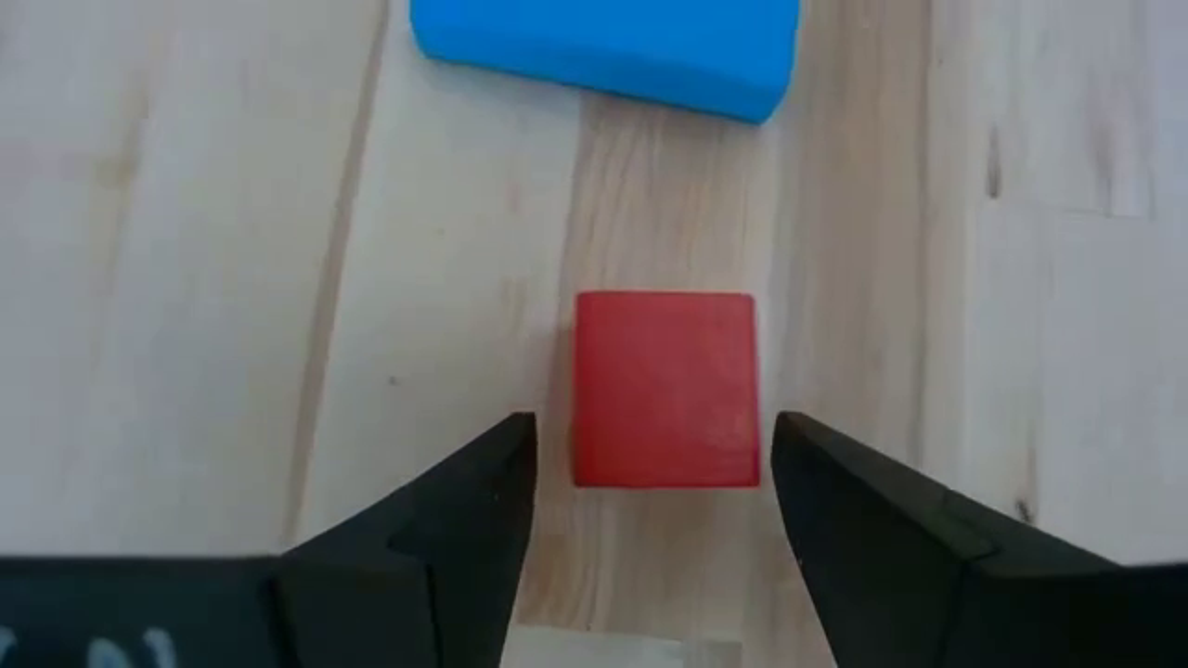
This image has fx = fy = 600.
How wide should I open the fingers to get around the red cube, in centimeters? 2.9 cm.
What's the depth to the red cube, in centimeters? 9.4 cm.
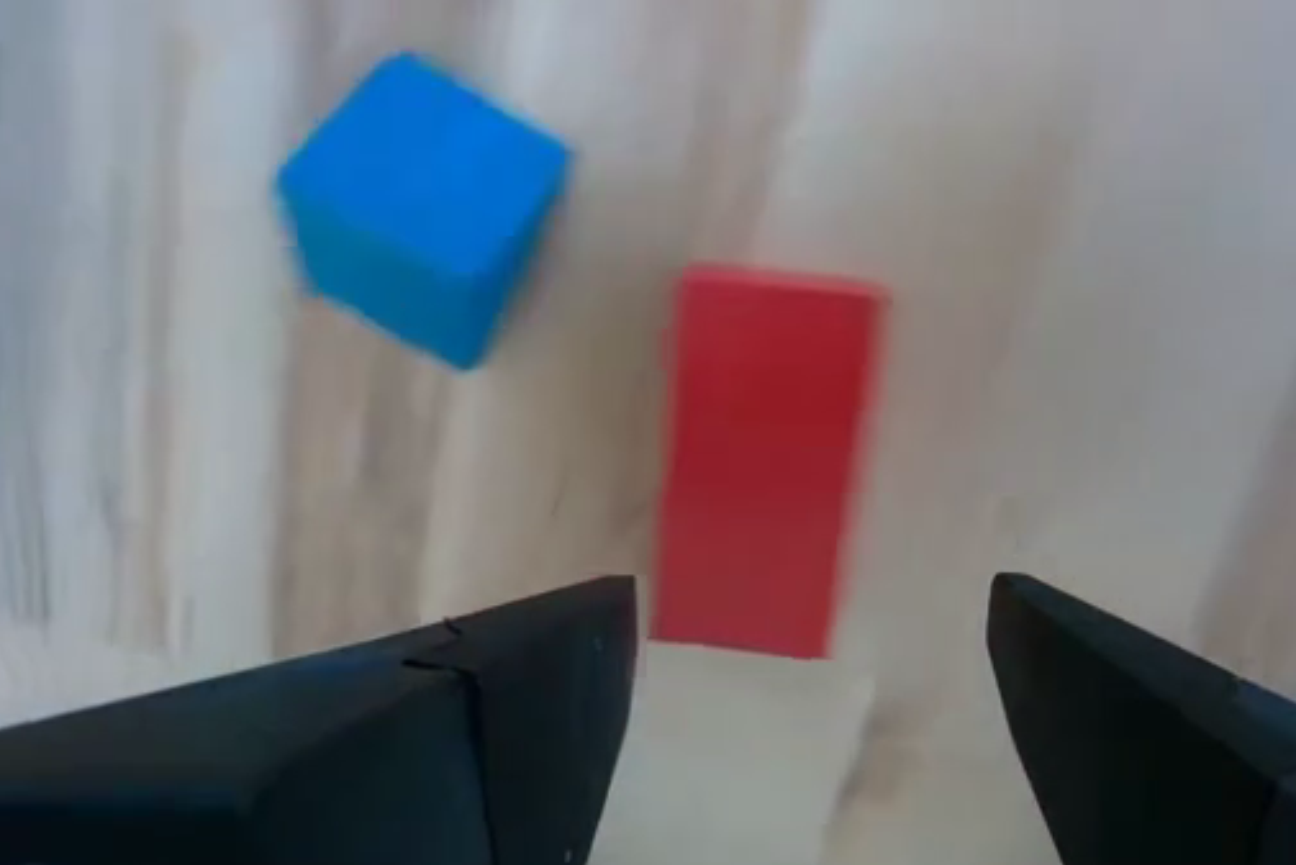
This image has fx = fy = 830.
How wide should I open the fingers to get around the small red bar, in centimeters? 2.9 cm.
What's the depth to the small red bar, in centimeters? 12.7 cm.
